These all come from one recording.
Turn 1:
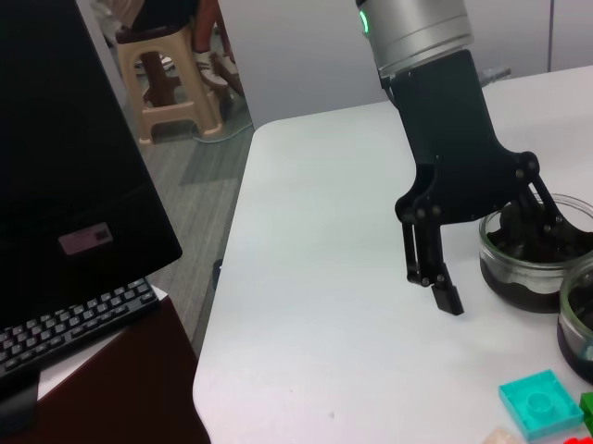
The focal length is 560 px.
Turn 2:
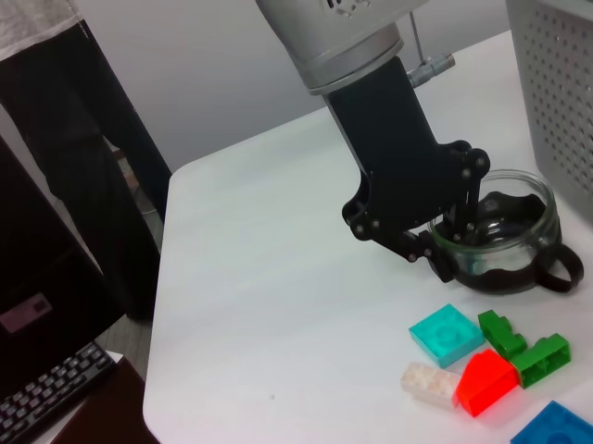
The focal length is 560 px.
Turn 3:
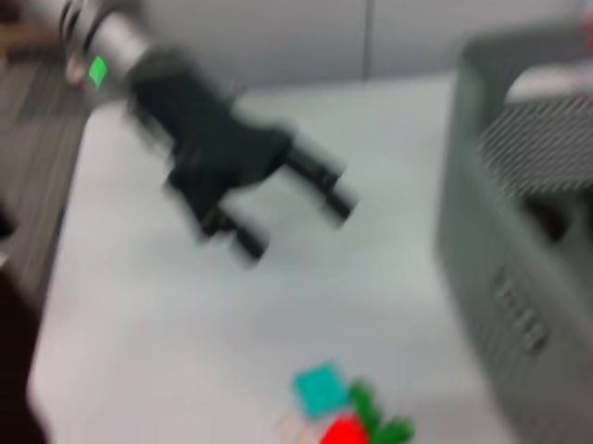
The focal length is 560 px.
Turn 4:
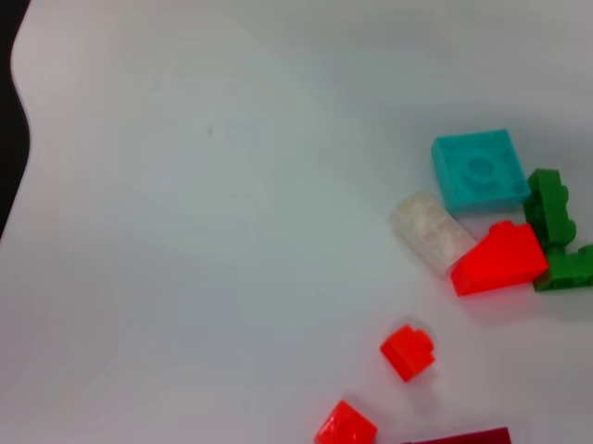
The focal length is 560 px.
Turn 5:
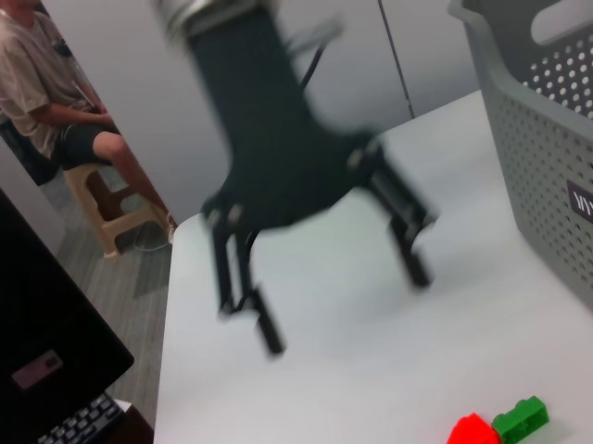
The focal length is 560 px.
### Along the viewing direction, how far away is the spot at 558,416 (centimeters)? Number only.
32.9

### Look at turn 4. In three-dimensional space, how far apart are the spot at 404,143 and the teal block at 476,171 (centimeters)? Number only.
3.4

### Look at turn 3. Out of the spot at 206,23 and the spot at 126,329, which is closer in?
spot at 126,329

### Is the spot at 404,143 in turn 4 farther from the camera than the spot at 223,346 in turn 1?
no

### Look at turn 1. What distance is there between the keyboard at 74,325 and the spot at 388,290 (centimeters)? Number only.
47.7

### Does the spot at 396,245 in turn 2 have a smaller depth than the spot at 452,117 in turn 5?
yes

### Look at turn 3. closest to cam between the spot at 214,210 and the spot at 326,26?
spot at 214,210

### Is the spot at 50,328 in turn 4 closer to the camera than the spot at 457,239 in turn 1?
yes

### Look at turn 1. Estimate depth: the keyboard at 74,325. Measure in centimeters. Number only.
72.0

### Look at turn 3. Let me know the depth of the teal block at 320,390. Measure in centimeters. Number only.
38.6

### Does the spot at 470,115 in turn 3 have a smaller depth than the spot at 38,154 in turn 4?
no

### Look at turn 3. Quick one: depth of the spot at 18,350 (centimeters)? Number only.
83.4

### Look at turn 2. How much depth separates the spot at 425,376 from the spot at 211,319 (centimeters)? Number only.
12.5

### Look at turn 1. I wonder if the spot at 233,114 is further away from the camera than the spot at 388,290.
yes

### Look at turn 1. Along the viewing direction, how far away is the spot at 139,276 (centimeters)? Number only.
66.9

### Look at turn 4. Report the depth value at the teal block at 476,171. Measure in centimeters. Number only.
23.1

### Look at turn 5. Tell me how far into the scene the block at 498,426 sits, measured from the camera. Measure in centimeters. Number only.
32.2

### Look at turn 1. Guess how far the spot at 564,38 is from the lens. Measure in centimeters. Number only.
65.0

